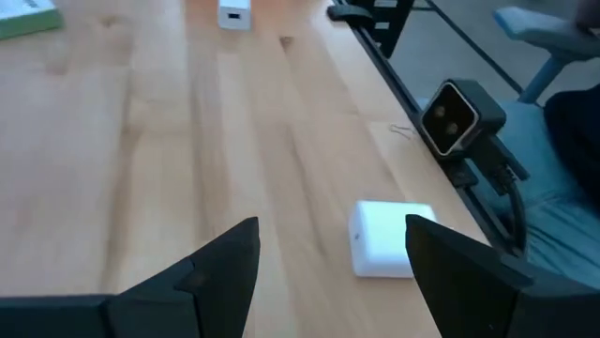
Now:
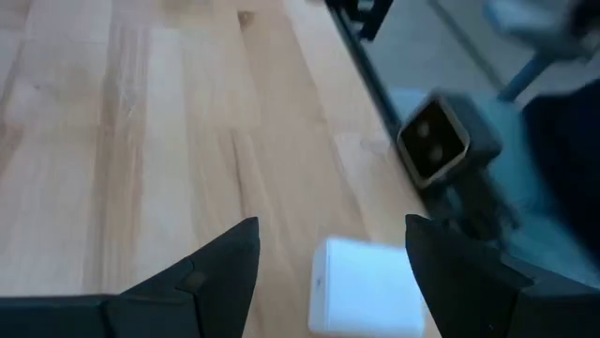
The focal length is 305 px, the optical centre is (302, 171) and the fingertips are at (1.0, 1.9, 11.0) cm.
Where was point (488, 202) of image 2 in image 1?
[499, 162]
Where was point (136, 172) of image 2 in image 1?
[221, 156]
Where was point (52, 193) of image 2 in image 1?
[166, 172]
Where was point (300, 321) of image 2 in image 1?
[348, 267]
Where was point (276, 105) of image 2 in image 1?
[317, 104]
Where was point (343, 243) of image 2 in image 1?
[377, 203]
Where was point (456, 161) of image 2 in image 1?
[468, 131]
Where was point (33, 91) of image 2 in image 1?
[144, 104]
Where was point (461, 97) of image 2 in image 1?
[469, 81]
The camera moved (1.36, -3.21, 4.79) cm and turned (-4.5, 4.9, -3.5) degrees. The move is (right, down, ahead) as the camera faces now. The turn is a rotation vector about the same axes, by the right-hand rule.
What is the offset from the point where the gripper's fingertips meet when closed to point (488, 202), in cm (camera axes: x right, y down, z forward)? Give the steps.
Match in image 1: (499, 162)
Lens distortion: small
Without the rotation = (499, 162) rotated by (4.5, -4.9, 3.5) degrees = (465, 150)
Parallax in y = 150 - 202 = -52 px
Pixels from centre = 150 - 171 = -21 px
Depth = (focal length * move down - pixels from centre * move ahead) / parallax = (305 * (-3.21) - (-21) * 4.79) / (-52) = (-979.05 - (-100.59)) / (-52) = -878.46 / (-52) = 16.9 cm
Right of the camera = (x - centre x) * depth / focal length = (488 - 302) * 16.9 / 305 = 10.3 cm
Down from the camera = (y - centre y) * depth / focal length = (202 - 171) * 16.9 / 305 = 1.7 cm
From the fingertips = (right, down, depth) - fingertips = (10.3, 1.7, 16.9) - (1.0, 1.9, 11.0) = (9.3, -0.2, 5.9) cm
Would closing now pinch that exact spot? no
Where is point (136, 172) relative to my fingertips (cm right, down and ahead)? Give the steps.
Match in image 1: (221, 156)
Lens distortion: small
Without the rotation = (221, 156) rotated by (4.5, -4.9, 3.5) degrees = (193, 125)
Parallax in x = 193 - 136 = 57 px
Pixels from centre = 193 - 302 = -109 px
Depth = (focal length * move right - pixels from centre * move ahead) / parallax = (305 * 1.36 - (-109) * 4.79) / 57 = (414.8 - (-522.11)) / 57 = 936.91 / 57 = 16.4 cm
Right of the camera = (x - centre x) * depth / focal length = (136 - 302) * 16.4 / 305 = -8.9 cm
Down from the camera = (y - centre y) * depth / focal length = (172 - 171) * 16.4 / 305 = 0.1 cm
From the fingertips = (right, down, depth) - fingertips = (-8.9, 0.1, 16.4) - (1.0, 1.9, 11.0) = (-9.9, -1.8, 5.4) cm
Would closing now pinch that exact spot? no
